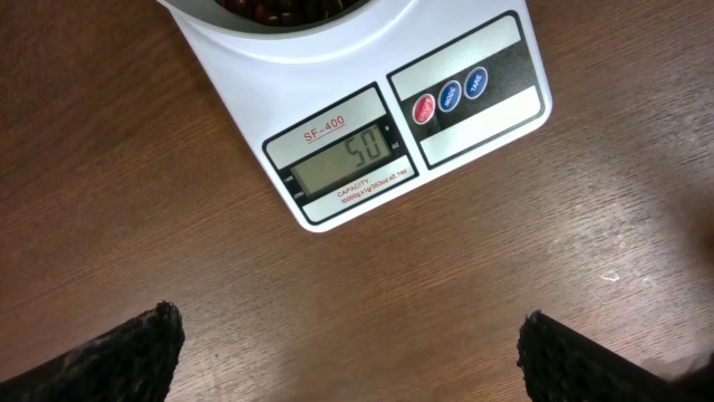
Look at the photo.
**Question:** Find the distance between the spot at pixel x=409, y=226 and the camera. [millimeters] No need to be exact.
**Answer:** approx. 225 millimeters

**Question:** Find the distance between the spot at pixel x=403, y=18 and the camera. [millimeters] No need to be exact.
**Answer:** approx. 169 millimeters

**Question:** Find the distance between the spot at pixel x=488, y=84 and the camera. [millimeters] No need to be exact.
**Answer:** approx. 184 millimeters

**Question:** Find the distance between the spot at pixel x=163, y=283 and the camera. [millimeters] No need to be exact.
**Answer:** approx. 239 millimeters

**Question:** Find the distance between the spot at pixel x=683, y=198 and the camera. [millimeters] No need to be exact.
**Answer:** approx. 218 millimeters

